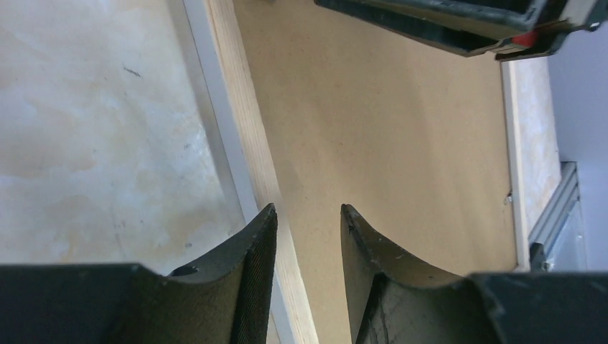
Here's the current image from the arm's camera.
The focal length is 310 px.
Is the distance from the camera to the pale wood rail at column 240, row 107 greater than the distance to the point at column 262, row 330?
Yes
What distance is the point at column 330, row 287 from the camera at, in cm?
Roughly 20.6 cm
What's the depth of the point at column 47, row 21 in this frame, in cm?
Roughly 12.1 cm
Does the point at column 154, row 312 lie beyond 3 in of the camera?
No
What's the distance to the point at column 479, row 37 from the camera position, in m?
Roughly 0.133 m
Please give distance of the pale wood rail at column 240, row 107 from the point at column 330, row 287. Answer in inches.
Roughly 5.1 in
